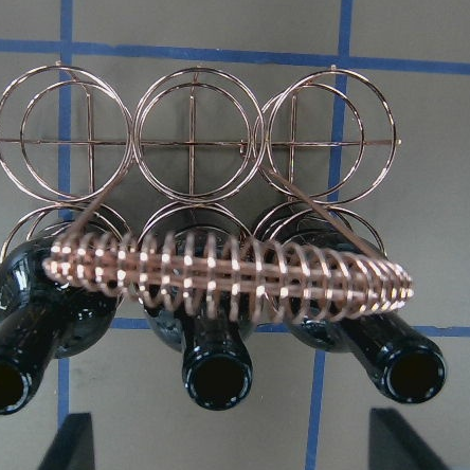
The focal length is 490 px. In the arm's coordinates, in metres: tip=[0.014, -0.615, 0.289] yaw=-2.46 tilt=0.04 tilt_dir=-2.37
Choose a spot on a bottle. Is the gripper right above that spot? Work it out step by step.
Bottle: pixel (47, 320)
Going straight down, the gripper lands at: (220, 389)
Error right in the image ≈ -0.073 m
Error up in the image ≈ 0.022 m
Image right, in the arm's axes = (cos(yaw), sin(yaw)) = (cos(-2.46), sin(-2.46)) = (-0.777, -0.630)
Image up, in the arm's axes = (-sin(yaw), cos(yaw)) = (0.630, -0.777)
Move = error right × image right + error up × image up = -0.073 × (-0.777, -0.630) + 0.022 × (0.630, -0.777) = (0.071, 0.029) m
Goal = tip + move = (0.014, -0.615) + (0.071, 0.029) = (0.085, -0.586) m
Length of the move = √(0.071² + 0.029²) = 0.077 m
Lined up (within 0.02 m)? 0.077 ≥ 0.02, so no
